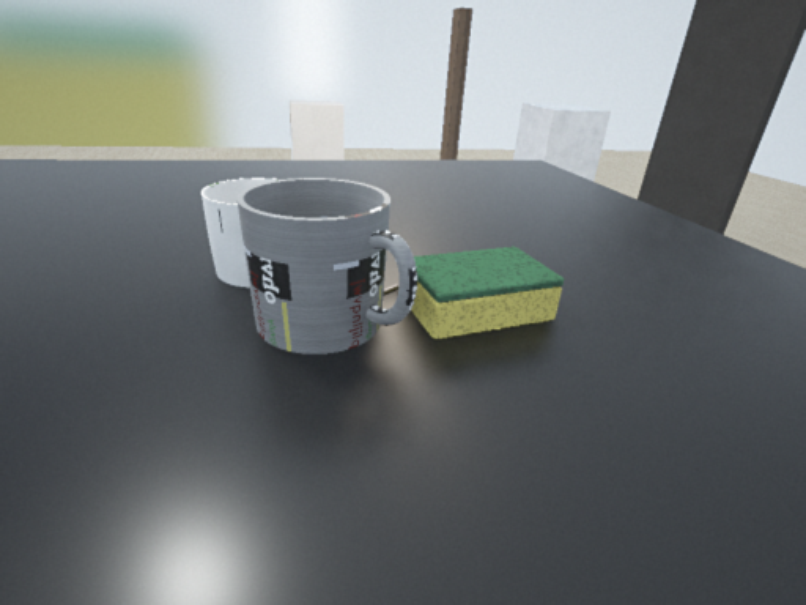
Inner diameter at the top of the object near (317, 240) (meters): 0.081
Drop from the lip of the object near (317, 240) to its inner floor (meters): 0.082
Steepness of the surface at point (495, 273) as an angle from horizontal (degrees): 0
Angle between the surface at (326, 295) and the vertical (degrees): 2
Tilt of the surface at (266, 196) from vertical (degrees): 1
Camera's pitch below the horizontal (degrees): 28
